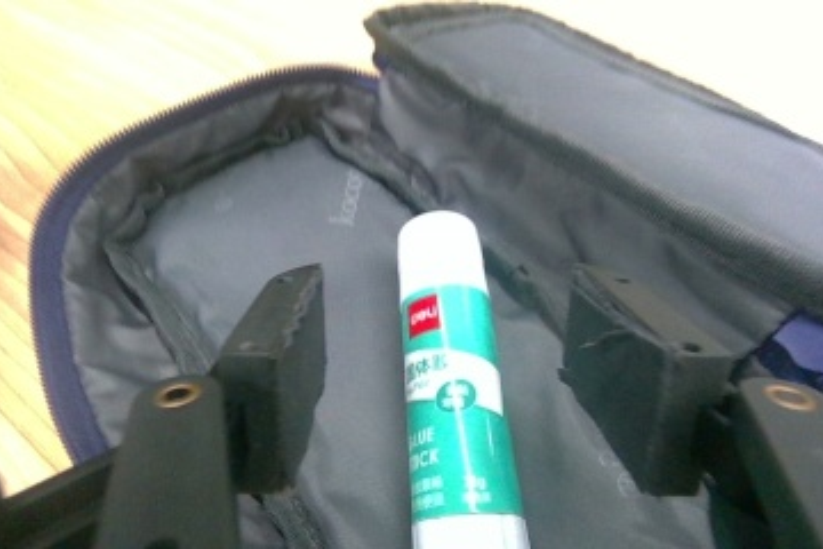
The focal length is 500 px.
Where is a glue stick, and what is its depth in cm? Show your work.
Position in the image: (451, 378)
Endpoints: (406, 383), (499, 378)
Size in pixels = √((499 − 406)² + (383 − 378)²) = 93 px
Actual size ≈ 2.3 cm
Depth = focal length × actual size ÷ size in pixels = 500 × 2.3 ÷ 93 = 12.4 cm
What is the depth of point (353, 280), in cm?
16.6
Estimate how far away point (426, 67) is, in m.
0.177
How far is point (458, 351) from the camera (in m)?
0.122
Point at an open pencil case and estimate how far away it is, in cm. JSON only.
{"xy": [266, 218], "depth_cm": 18.0}
